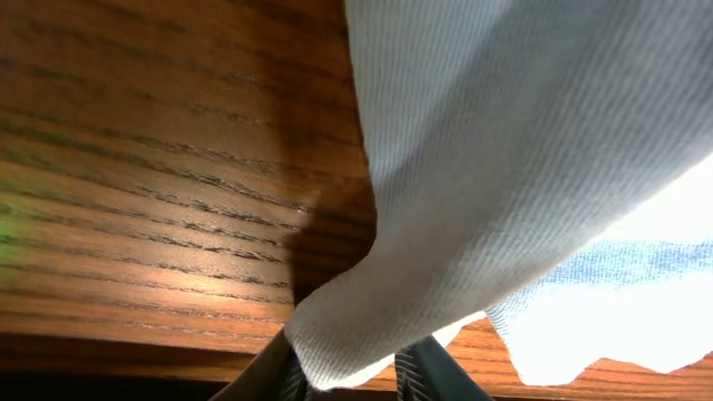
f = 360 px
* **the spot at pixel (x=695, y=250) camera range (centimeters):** 8.3
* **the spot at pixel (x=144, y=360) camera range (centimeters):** 9.9
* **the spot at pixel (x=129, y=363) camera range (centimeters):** 10.0
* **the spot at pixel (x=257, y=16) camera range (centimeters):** 4.5
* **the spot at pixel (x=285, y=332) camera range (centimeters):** 7.9
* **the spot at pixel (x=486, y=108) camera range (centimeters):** 5.5
